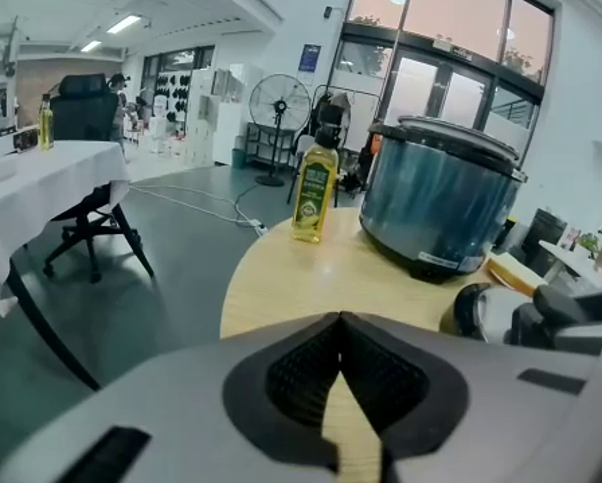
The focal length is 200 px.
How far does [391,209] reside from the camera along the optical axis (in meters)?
0.26

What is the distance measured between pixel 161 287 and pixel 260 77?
11.380 ft

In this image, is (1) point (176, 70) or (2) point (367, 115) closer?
(2) point (367, 115)

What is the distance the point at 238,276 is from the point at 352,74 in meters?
3.67

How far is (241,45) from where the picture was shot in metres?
2.69

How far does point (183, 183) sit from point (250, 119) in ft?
5.14

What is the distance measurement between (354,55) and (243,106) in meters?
1.99

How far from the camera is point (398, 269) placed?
288mm

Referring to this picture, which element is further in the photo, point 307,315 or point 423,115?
point 423,115

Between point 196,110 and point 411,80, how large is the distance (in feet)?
12.18

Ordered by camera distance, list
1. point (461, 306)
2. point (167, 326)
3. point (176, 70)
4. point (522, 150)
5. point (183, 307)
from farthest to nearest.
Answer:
1. point (176, 70)
2. point (522, 150)
3. point (183, 307)
4. point (167, 326)
5. point (461, 306)

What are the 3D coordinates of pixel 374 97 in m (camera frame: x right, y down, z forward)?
(1.055, -2.187, 2.484)

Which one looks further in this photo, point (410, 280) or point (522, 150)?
point (522, 150)

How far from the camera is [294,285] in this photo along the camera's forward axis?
24.2 centimetres

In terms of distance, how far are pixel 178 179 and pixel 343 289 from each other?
2.84 metres

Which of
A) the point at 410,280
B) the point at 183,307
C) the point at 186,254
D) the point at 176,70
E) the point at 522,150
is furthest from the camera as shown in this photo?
the point at 176,70

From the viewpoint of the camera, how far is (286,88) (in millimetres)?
2298

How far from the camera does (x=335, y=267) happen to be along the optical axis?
280 mm

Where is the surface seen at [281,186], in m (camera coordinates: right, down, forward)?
(-0.284, -0.762, 2.784)

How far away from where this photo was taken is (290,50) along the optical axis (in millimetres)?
2463

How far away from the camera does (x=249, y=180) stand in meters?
2.77

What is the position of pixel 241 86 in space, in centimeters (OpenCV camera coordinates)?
(-108.3, -248.5, 278.4)

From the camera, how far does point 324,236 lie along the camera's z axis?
1.146 ft
